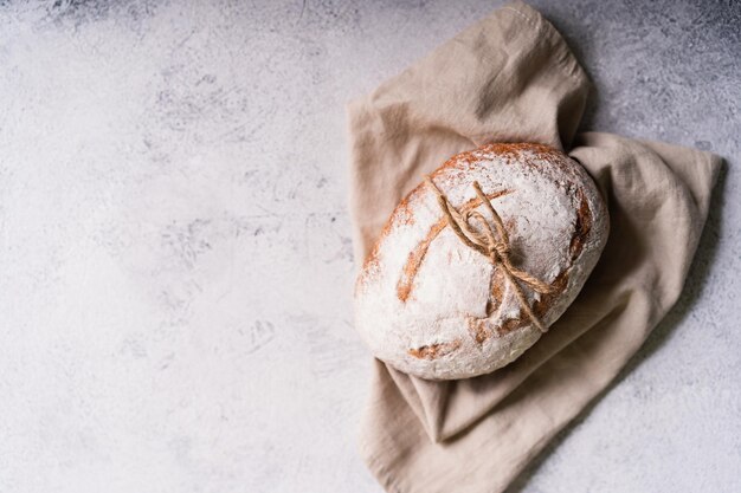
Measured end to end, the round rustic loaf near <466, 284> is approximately 22.7 cm.
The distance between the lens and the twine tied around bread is 81.6 cm.
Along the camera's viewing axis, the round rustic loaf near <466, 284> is 83.7 cm out.
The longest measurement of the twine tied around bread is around 15.2 cm.
